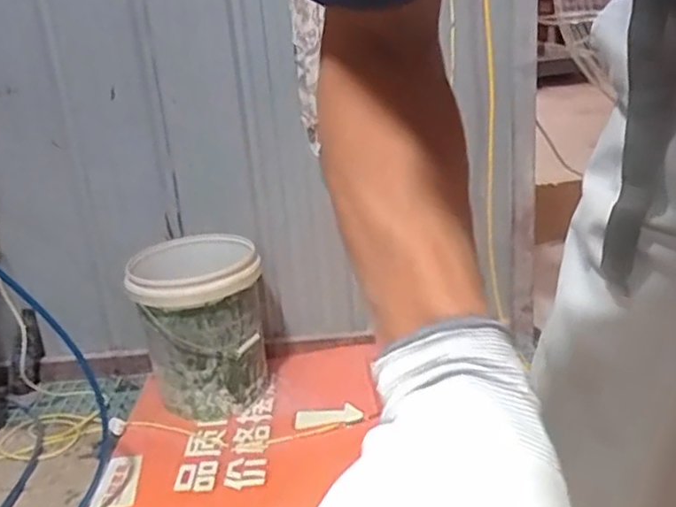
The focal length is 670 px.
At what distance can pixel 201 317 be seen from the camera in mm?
1498

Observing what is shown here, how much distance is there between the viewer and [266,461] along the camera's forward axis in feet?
4.786

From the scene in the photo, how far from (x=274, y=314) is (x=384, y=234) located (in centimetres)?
153.2

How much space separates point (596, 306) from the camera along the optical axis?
558 mm

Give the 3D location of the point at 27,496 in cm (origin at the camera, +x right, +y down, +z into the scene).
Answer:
(-67.2, 52.7, 143.0)

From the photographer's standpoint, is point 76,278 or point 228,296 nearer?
point 228,296

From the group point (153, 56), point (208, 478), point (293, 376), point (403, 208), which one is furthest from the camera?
point (293, 376)

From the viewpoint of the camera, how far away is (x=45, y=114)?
1659 millimetres

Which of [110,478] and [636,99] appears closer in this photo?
[636,99]

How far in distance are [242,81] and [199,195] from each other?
0.311 meters

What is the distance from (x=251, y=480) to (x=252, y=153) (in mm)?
790

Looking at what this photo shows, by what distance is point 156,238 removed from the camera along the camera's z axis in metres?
1.803

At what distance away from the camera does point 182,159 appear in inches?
65.82

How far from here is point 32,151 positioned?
165.7 centimetres

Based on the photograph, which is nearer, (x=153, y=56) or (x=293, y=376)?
(x=153, y=56)

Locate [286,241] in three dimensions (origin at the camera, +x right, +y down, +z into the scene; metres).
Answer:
(-0.143, -0.035, 1.839)

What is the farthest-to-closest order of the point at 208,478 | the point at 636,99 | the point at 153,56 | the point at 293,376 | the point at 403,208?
the point at 293,376
the point at 153,56
the point at 208,478
the point at 636,99
the point at 403,208

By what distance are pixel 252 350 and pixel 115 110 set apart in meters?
0.711

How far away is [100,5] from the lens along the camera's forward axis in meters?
1.581

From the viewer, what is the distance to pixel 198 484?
141.5cm

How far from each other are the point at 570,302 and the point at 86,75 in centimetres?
145.2

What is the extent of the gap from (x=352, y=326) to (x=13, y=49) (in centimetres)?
116.1

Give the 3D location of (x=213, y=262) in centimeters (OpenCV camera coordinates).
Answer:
(-30.8, 2.2, 163.8)
